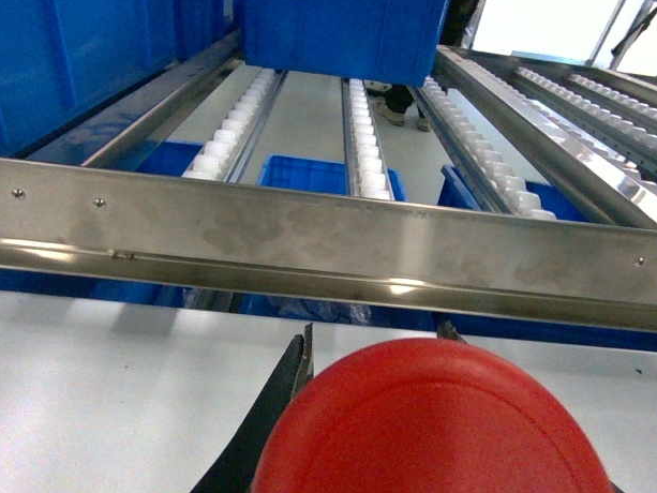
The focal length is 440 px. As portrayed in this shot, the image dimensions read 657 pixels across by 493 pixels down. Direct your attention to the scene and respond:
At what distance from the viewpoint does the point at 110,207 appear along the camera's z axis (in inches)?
11.94

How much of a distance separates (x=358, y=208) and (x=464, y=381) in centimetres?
22.8

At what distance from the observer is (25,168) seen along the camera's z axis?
0.287m

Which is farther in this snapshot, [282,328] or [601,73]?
[601,73]

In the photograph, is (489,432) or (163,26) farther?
(163,26)

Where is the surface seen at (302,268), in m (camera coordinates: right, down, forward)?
(-0.019, 0.017, 0.330)

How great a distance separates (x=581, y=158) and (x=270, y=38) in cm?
50.8

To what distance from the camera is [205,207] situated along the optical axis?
302 mm

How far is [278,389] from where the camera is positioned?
0.257 feet

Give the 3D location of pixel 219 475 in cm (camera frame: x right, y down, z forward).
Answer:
(-1.6, 3.4, 6.3)

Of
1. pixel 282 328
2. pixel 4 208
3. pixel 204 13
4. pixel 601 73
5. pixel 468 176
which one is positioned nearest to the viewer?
pixel 4 208

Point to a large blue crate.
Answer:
[340, 32]

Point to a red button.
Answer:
[437,427]

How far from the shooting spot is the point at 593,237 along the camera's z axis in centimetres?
31.3

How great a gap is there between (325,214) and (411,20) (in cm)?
54.2

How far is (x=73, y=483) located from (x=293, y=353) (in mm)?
315

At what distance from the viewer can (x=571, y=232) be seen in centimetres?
31.1

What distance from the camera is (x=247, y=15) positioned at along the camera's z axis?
0.691 meters

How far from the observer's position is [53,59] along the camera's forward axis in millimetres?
373
